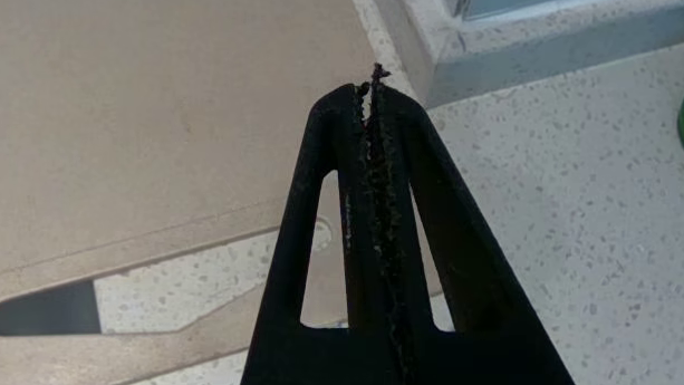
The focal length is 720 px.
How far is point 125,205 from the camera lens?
1.055ft

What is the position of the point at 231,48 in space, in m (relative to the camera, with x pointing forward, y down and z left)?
(0.359, -0.074, 0.057)

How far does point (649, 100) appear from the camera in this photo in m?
0.368

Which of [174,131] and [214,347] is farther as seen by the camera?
[174,131]

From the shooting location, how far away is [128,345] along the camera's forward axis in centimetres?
29.8

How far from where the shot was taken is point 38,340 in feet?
0.969

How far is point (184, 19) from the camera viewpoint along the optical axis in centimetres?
36.4

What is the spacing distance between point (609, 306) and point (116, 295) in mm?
213

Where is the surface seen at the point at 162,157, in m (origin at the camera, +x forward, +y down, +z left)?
(0.332, -0.017, 0.085)

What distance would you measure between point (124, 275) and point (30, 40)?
0.137 m

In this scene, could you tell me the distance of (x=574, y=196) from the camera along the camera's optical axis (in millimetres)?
342

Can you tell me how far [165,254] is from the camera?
12.37 inches

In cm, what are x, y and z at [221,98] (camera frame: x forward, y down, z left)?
(34.7, -4.6, 6.0)

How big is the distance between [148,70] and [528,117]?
19.0 cm

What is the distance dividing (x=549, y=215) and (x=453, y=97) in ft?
0.237

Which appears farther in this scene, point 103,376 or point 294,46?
point 294,46

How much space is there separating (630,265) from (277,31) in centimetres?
20.1

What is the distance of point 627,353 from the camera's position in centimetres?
31.3

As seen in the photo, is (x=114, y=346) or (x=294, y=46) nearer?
(x=114, y=346)

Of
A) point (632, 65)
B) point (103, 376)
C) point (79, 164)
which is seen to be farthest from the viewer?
point (632, 65)

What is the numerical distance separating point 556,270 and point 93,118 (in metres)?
0.226

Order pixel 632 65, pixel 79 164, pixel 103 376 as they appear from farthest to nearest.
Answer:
pixel 632 65 > pixel 79 164 > pixel 103 376

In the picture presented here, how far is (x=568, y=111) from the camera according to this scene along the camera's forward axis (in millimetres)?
362
